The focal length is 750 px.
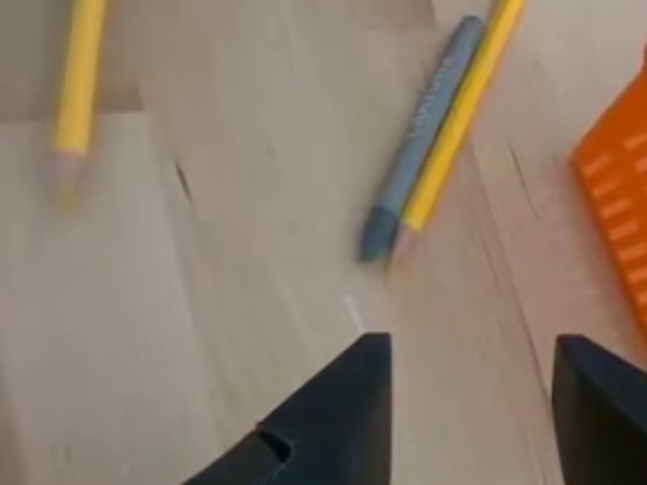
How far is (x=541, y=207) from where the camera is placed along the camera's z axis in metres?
0.23

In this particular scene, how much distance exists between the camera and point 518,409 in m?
0.21

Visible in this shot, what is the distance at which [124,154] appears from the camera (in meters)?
0.19

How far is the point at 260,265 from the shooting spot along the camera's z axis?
0.20 m

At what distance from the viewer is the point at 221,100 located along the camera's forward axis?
0.20 meters

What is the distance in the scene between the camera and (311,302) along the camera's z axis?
196mm

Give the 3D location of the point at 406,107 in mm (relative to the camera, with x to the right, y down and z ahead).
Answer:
(25, -40, 222)

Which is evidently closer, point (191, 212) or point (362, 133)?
point (191, 212)

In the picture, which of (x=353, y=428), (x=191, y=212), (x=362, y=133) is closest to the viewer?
(x=353, y=428)

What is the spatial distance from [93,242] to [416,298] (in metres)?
0.08

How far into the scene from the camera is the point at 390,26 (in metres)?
0.23

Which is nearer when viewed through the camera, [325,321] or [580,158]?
[325,321]

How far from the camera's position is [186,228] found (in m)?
0.19

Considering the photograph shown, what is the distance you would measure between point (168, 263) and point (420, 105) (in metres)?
0.09

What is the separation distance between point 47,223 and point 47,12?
2.17 inches

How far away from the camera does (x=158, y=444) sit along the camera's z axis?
0.577 feet

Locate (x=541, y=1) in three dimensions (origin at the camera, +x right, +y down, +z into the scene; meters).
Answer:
(0.075, -0.083, 0.251)

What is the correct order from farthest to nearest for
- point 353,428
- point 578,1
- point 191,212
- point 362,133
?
point 578,1
point 362,133
point 191,212
point 353,428

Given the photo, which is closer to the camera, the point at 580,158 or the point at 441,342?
the point at 441,342

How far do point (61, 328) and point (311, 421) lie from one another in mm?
114

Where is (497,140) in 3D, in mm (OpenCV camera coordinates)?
(54, -31, 229)

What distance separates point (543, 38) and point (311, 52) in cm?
8.4

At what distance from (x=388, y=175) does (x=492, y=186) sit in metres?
0.03
